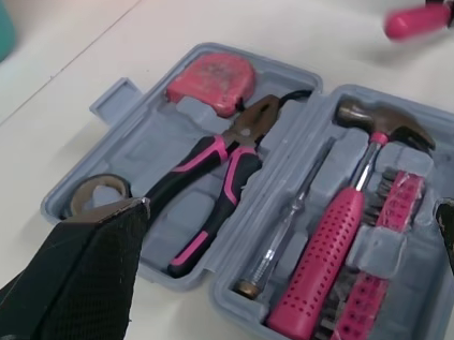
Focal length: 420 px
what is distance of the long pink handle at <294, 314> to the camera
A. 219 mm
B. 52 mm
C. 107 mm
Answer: A
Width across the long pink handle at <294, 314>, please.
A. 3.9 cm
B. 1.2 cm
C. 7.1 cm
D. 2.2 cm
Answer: D
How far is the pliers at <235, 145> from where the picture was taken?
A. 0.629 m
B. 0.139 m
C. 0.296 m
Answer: C
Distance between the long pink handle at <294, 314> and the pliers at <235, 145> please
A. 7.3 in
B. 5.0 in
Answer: B
